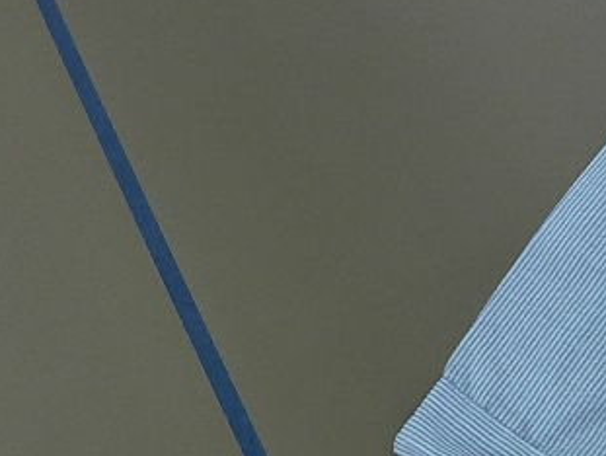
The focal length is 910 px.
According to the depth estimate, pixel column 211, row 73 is 51.0 cm from the camera.
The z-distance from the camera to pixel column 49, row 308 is 47.6 cm.
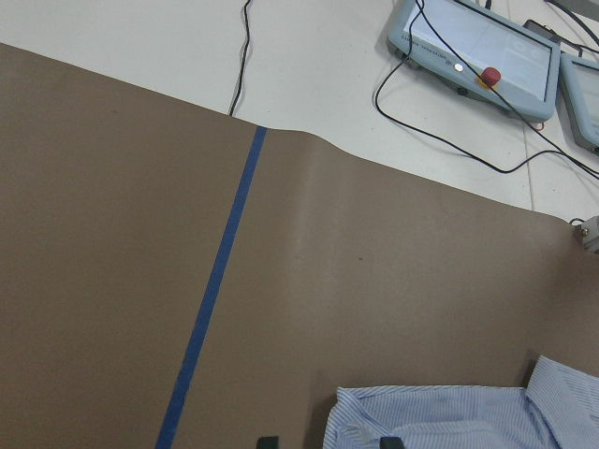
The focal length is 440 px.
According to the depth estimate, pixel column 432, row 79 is 71.7 cm from the camera.
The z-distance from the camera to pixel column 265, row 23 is 67.7 cm.
